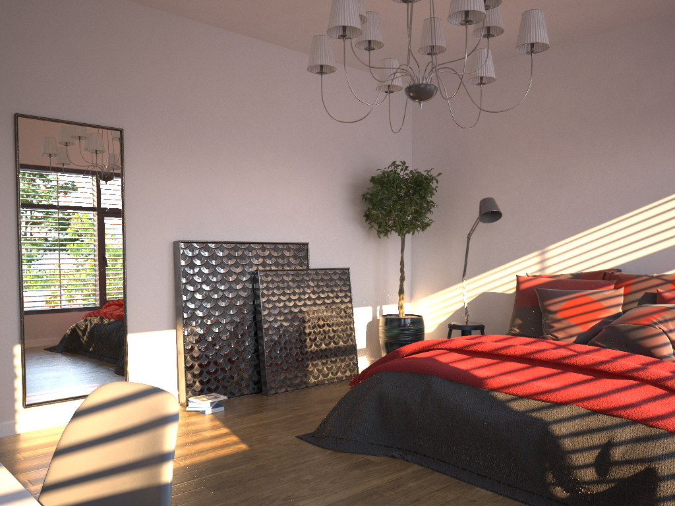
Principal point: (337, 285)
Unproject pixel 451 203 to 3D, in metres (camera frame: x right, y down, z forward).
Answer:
(1.14, -0.81, 5.83)

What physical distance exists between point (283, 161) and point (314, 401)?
6.78 feet

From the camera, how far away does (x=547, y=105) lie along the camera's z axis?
16.6 feet

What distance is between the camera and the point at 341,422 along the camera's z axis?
3.46 meters

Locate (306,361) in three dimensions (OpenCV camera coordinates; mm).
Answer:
(-267, 650, 4971)

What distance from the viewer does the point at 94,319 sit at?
4.00 metres

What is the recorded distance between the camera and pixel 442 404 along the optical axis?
121 inches

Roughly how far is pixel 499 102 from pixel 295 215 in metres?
2.16

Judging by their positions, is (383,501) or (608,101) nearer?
(383,501)

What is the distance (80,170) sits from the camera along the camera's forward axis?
390cm

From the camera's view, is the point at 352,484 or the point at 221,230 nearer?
the point at 352,484

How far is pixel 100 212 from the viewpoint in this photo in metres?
4.00

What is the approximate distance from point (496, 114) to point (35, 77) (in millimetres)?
3812

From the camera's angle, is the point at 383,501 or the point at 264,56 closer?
the point at 383,501

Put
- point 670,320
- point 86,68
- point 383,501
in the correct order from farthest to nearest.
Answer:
point 86,68, point 670,320, point 383,501

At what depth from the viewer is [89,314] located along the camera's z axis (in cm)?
397

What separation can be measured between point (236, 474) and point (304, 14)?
3.27 meters

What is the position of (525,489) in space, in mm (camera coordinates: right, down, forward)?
(877, 958, 2730)

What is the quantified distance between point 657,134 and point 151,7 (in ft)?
12.6

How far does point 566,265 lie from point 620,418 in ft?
8.74

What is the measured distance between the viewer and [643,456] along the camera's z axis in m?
2.33

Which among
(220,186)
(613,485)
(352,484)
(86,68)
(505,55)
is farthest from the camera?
(505,55)

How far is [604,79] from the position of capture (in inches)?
184
